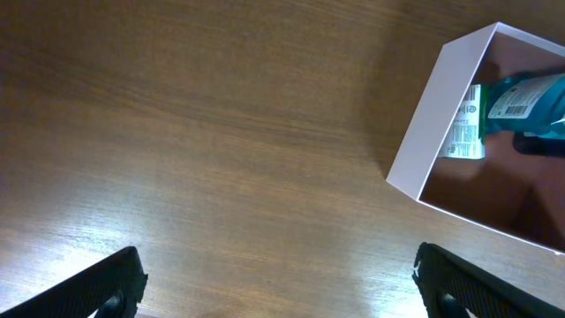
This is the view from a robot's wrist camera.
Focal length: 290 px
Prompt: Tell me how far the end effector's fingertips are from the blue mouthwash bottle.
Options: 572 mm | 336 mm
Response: 336 mm

